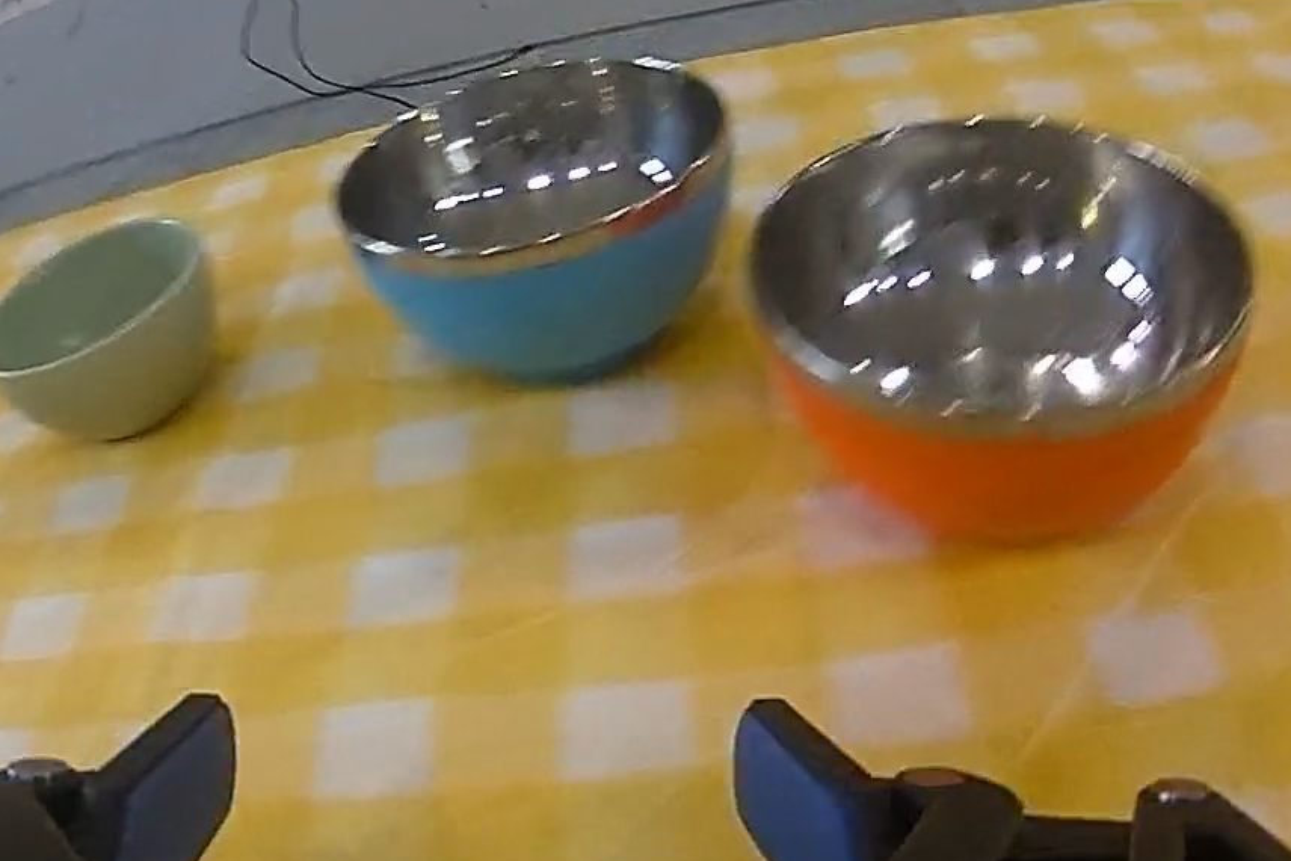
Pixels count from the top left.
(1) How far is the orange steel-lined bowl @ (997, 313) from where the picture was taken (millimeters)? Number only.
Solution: 275
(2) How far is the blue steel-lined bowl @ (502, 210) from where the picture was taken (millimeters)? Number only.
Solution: 379
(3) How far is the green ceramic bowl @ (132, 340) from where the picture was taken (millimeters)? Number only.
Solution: 366
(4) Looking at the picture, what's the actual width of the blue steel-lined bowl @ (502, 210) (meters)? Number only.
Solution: 0.108
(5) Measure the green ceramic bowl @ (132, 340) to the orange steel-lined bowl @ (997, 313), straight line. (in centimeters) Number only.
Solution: 26.8
